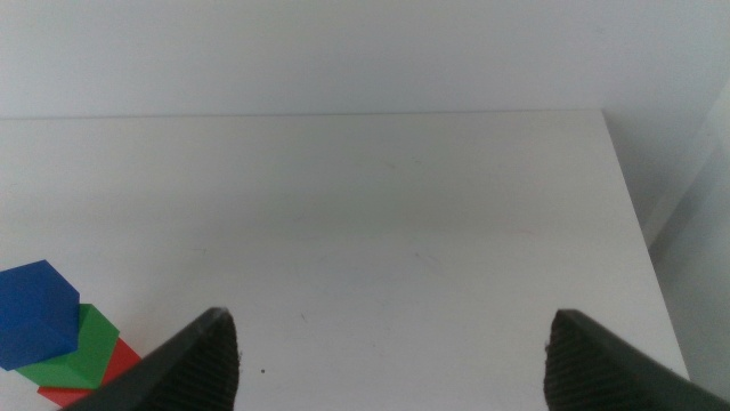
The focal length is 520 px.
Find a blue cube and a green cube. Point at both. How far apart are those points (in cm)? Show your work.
Blue cube: at (39, 297), depth ≈ 36.2 cm
Green cube: at (74, 370), depth ≈ 38.2 cm
Gap in the image plane ≈ 5.9 cm
Depth gap = 38.2 − 36.2 = 2.0 cm
Straight-line distance = √(gap in the image plane² + depth gap²) = √(5.9² + 2.0²) = 6.2 cm
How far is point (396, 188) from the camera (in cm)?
58.7
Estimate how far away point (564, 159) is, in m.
0.599
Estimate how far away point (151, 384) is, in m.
0.082
